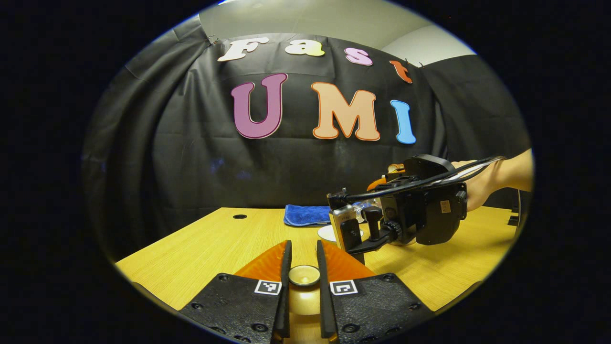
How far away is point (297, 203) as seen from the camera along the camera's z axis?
0.667 m

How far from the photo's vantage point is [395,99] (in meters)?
0.672

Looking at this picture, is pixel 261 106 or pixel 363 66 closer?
pixel 261 106

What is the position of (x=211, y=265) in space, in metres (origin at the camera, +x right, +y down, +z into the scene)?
(-0.167, 0.183, 0.188)

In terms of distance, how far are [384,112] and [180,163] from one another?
1.042 m

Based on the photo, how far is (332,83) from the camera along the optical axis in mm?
630

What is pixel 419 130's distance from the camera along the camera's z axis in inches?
27.27

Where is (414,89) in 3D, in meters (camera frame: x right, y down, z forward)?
(0.760, -0.677, 0.691)

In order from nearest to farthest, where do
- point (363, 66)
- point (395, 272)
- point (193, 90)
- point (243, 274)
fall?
1. point (243, 274)
2. point (395, 272)
3. point (193, 90)
4. point (363, 66)

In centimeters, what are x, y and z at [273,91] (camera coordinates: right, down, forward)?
(-12.3, -37.1, 50.4)

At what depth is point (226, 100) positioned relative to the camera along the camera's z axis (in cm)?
58.5

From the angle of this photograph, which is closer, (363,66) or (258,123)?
(258,123)

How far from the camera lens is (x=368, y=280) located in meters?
0.064

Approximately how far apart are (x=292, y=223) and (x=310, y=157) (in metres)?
0.327

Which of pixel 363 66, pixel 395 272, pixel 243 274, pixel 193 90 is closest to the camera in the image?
pixel 243 274

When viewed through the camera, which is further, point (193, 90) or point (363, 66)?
point (363, 66)

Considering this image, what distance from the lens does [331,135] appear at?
633mm

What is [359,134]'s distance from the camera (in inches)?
25.64

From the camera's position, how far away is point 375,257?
23.2 centimetres

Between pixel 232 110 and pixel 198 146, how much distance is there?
24.9cm

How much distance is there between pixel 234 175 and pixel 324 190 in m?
0.404

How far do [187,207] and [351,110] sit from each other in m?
0.928

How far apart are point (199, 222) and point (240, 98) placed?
2.005 ft
